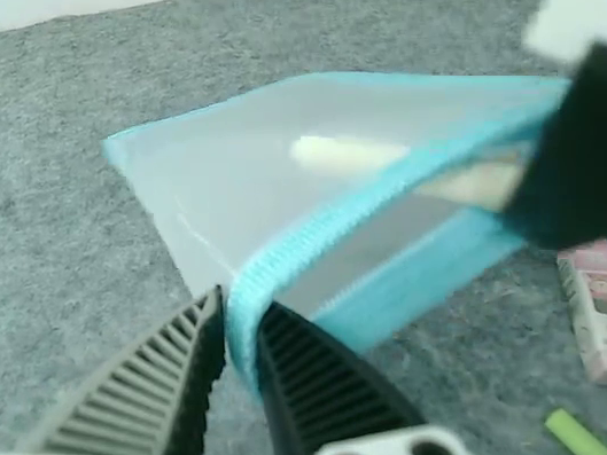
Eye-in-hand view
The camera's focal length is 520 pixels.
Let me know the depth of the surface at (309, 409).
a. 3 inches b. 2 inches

a

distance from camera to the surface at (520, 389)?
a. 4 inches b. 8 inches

b

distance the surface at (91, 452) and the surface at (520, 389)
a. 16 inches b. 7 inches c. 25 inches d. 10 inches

b

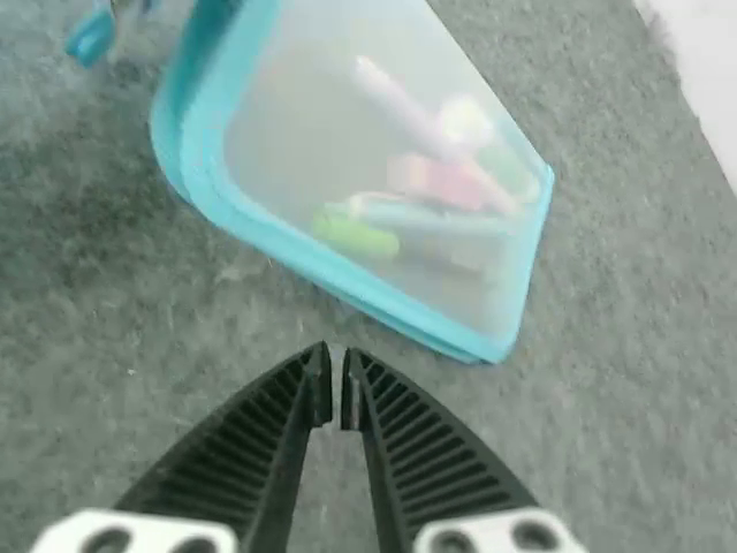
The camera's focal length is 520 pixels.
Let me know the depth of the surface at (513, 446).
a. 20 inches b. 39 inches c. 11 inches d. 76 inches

c

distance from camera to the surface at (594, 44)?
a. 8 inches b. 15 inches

b

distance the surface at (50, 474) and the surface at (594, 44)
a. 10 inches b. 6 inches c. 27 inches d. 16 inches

d

